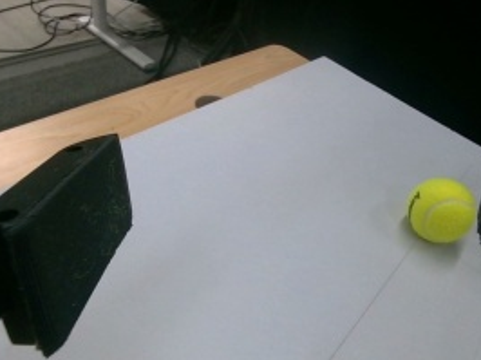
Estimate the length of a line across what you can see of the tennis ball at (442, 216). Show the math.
Physical size ≈ 6.5 cm
Opposite edges: (442, 178), (442, 243)
Size in pixels = 243 - 178 = 65 px
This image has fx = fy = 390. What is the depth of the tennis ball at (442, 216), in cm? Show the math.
Depth = focal length * physical size / size in pixels = 390 * 6.5 / 65 = 39.0 cm
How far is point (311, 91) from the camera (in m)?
0.599
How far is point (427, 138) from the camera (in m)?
0.581
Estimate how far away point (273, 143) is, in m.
0.479
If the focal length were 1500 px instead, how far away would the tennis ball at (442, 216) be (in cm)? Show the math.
Depth = focal length * physical size / size in pixels = 1500 * 6.5 / 65 = 150.0 cm
